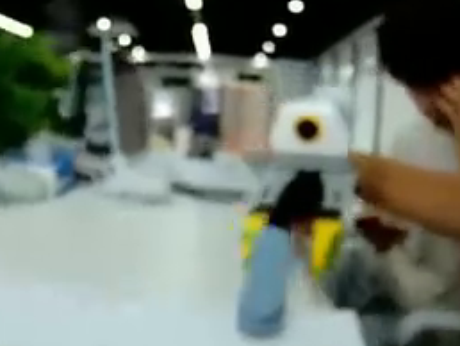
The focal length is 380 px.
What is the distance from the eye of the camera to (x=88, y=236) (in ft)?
1.242

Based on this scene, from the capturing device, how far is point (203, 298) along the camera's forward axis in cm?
26.6

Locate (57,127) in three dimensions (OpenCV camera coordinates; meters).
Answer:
(-0.295, -0.081, 0.608)

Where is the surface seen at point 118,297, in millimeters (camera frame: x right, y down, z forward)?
(-77, 88, 251)

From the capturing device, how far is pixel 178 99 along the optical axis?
657.7 centimetres

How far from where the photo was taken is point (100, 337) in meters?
0.196

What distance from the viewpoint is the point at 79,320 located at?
0.212 meters

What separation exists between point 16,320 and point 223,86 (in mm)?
6525

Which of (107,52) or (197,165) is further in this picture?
(197,165)

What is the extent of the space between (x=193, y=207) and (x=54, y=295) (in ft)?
1.062

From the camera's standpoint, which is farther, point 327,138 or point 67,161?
point 67,161

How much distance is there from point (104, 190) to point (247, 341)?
16.31 inches

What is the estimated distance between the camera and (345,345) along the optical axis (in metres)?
0.211

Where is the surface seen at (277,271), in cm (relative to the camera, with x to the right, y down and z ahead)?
(2.9, 5.8, 21.8)

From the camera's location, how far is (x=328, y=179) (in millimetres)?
362

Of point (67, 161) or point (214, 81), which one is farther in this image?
point (214, 81)

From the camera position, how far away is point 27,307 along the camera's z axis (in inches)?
8.40

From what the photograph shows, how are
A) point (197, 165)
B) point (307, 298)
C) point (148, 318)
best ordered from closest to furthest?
point (148, 318), point (307, 298), point (197, 165)

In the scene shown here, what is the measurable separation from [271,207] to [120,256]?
0.143 metres

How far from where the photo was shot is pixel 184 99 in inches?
259.01

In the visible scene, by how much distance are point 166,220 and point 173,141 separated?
110.7 cm

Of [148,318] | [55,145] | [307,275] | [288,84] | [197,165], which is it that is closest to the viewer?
[148,318]

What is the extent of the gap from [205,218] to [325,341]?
0.298 metres
